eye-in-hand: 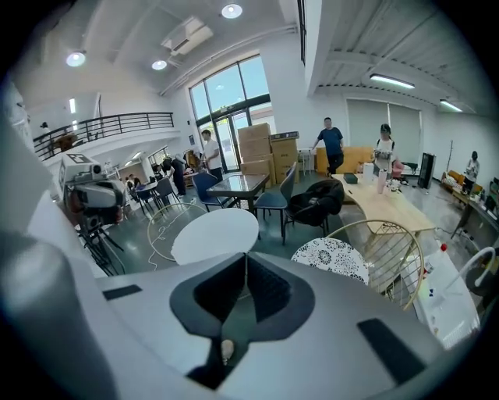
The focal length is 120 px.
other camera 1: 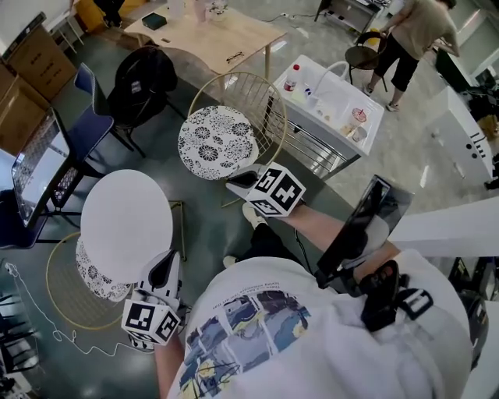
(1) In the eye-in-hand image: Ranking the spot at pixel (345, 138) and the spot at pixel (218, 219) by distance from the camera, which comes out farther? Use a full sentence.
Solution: Of the spot at pixel (345, 138) and the spot at pixel (218, 219), the more remote from the camera is the spot at pixel (345, 138).
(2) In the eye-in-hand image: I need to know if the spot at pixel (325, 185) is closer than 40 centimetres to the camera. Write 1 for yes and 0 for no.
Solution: 0
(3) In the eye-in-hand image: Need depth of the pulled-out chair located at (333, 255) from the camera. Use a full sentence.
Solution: The image puts the pulled-out chair located at (333, 255) at a depth of 51.4 centimetres.
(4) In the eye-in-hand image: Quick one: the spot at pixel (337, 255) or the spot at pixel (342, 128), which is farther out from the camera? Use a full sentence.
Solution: Comparing how far the spot at pixel (342, 128) and the spot at pixel (337, 255) are from the camera, the farther is the spot at pixel (342, 128).
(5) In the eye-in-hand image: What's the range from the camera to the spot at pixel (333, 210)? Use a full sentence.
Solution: The estimated depth of the spot at pixel (333, 210) from the camera is 74.8 centimetres.
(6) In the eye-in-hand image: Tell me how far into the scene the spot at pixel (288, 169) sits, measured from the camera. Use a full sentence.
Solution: From the lens, the spot at pixel (288, 169) is about 301.7 centimetres away.
